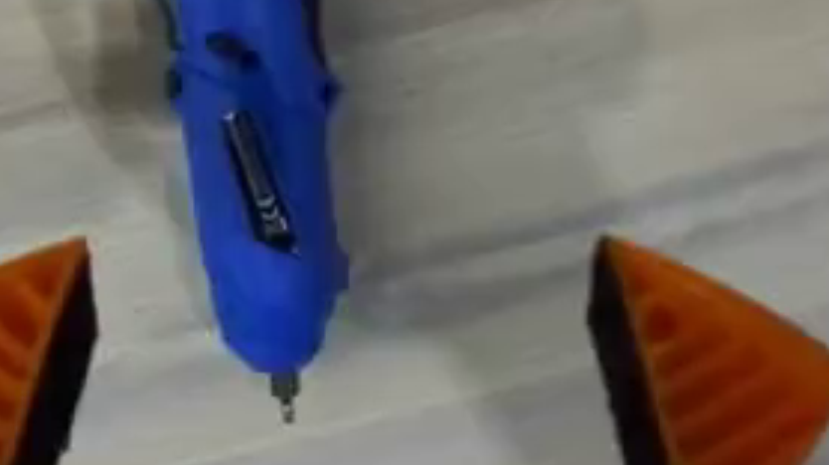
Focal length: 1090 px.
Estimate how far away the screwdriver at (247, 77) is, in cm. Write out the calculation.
Real size ≈ 5.0 cm
Endpoints: (170, 87), (327, 67)
Apparent size = √((327 − 170)² + (87 − 67)²) = 158 px
Depth = focal length × real size ÷ apparent size = 1090 × 5.0 ÷ 158 = 34.5 cm
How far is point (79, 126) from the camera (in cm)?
37.5
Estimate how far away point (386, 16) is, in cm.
37.5
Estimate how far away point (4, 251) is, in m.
0.386
